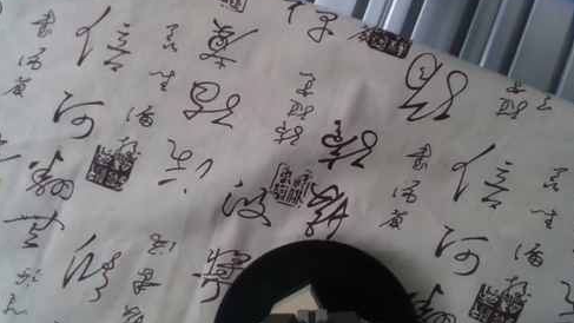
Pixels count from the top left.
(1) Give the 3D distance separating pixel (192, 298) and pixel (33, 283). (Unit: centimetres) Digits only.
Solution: 12.0
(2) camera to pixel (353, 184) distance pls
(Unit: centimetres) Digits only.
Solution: 39.4
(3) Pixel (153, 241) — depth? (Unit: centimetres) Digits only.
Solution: 40.6
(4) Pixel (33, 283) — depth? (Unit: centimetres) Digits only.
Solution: 41.2
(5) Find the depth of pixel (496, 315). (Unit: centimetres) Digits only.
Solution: 37.6
